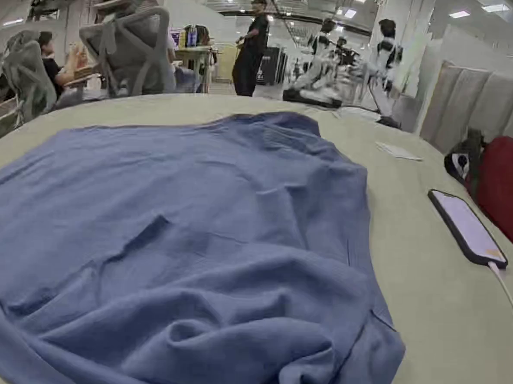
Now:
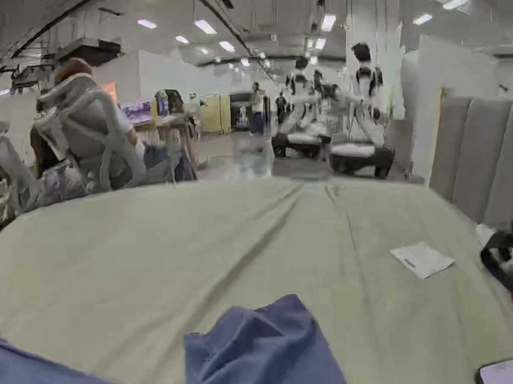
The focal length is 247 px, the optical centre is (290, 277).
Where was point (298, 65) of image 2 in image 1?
[324, 28]
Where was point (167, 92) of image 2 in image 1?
[197, 27]
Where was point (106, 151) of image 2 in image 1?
[146, 62]
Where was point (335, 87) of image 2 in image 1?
[355, 54]
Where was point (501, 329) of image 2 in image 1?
[451, 191]
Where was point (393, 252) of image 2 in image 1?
[376, 142]
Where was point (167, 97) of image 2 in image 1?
[196, 32]
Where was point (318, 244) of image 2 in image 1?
[322, 127]
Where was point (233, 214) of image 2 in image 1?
[258, 108]
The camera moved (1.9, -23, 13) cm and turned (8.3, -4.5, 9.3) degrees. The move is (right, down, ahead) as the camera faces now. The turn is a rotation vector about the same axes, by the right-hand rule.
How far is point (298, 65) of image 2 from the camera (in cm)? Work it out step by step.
In image 1: (324, 28)
Lens distortion: too large to triangulate
Depth by eye ~ 255.4 cm
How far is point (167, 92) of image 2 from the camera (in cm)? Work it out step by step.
In image 1: (197, 27)
Lens distortion: too large to triangulate
Depth by eye ~ 134.5 cm
